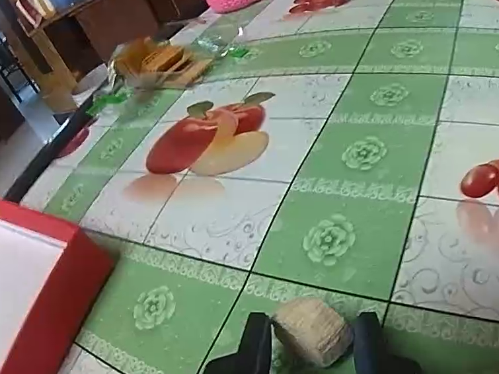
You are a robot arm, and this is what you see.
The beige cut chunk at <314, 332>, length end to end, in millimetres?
26
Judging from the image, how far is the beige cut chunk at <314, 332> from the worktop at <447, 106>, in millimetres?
134
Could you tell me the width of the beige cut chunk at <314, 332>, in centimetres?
1.8
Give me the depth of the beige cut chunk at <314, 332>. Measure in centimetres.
11.8
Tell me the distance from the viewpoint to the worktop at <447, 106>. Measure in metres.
0.189
